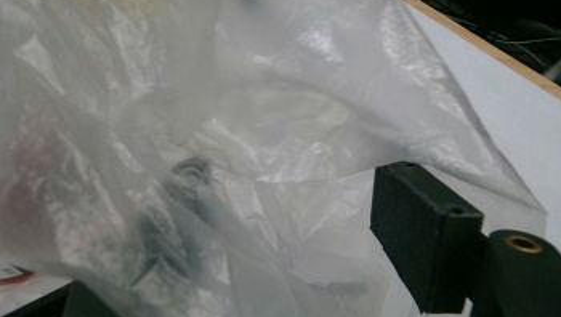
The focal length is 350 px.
[request] depth of the spot at column 423, row 237
Answer in a sentence.
[reply] The camera sees the spot at column 423, row 237 at a depth of 7.6 centimetres.
[request] Compared with the spot at column 544, row 183, is the spot at column 273, row 210 closer to the camera? Return a boolean.
[reply] true
[request] Between the spot at column 544, row 141 and the spot at column 539, row 296, which is further from where the shot was taken? Answer in a sentence.
[reply] Out of the spot at column 539, row 296 and the spot at column 544, row 141, the one further from the camera is the spot at column 544, row 141.
[request] Estimate depth: the spot at column 435, row 229. Answer in a sentence.
[reply] The camera is separated from the spot at column 435, row 229 by 7.2 centimetres.
